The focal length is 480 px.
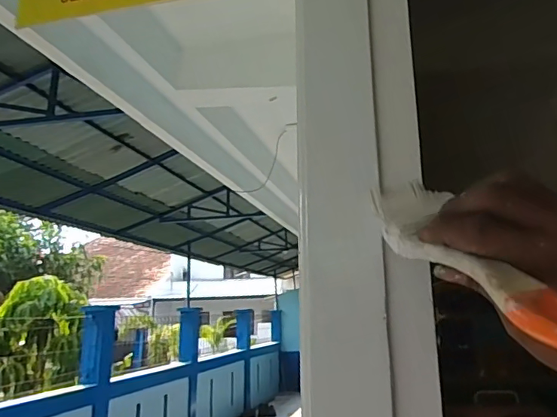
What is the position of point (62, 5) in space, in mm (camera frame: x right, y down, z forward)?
(-231, -222, 534)

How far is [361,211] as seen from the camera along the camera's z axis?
37.4 cm

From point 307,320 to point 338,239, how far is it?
66 millimetres

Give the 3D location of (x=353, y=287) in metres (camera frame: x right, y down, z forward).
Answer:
(0.059, 0.061, 0.365)

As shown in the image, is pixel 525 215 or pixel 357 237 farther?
pixel 357 237

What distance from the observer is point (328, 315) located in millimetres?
366

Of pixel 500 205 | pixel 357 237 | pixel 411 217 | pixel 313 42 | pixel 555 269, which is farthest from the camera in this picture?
pixel 313 42

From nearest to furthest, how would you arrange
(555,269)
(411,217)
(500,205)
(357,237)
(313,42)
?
(555,269), (500,205), (411,217), (357,237), (313,42)

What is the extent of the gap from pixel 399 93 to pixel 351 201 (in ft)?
0.342

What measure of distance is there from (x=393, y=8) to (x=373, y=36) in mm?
32

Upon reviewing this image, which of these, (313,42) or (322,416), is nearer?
(322,416)

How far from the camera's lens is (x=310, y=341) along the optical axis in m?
0.365

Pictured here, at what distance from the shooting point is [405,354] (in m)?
0.352

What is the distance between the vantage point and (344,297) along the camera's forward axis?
0.366 metres

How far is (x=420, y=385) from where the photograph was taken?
0.344 metres

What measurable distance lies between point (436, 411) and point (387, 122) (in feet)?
0.743

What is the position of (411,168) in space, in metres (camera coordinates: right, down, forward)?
(0.110, -0.032, 0.379)

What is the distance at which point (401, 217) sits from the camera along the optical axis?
0.337m

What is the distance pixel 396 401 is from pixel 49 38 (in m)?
2.696

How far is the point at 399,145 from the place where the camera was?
387mm

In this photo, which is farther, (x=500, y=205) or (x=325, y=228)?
(x=325, y=228)

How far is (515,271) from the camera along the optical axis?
0.233 metres

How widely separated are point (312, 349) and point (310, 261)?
2.60 inches
